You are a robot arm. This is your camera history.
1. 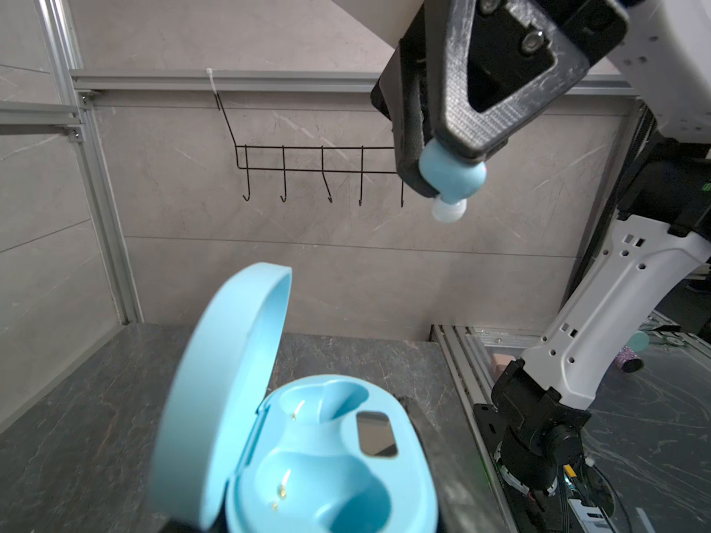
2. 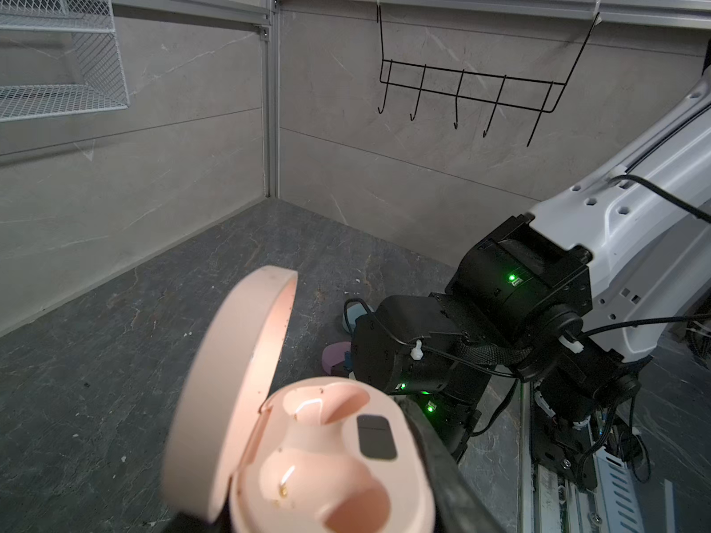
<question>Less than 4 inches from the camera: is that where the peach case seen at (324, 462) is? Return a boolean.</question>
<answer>true</answer>
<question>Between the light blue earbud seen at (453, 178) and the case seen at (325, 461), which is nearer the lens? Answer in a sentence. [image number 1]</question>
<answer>The case is closer to the camera.</answer>
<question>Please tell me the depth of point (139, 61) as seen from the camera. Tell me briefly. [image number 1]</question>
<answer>Maybe 20.1 inches.</answer>
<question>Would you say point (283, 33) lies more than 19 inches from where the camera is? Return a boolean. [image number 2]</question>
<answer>true</answer>
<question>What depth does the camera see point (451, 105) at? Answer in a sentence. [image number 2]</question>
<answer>The depth is 24.6 inches.</answer>
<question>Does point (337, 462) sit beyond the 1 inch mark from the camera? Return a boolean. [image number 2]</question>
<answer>true</answer>
